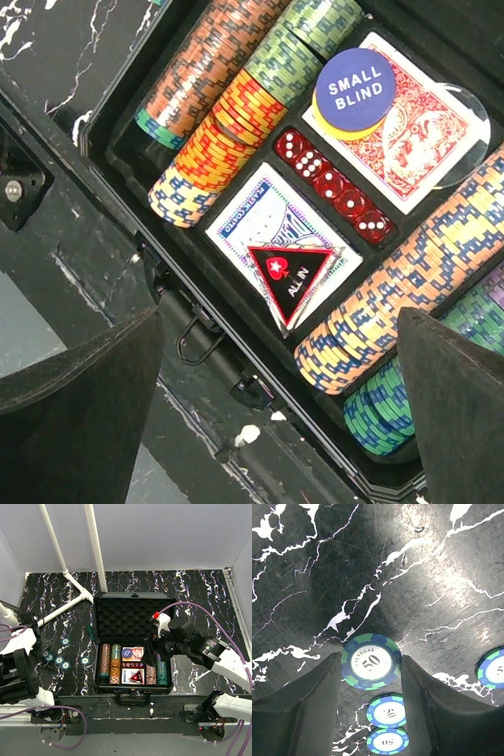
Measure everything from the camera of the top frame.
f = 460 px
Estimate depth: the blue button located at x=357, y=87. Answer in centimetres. Around 26.4 cm.
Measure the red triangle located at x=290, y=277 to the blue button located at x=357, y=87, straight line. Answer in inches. Around 4.7 in.
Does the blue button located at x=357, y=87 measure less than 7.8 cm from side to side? Yes.
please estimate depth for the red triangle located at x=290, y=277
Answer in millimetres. Around 288 mm.
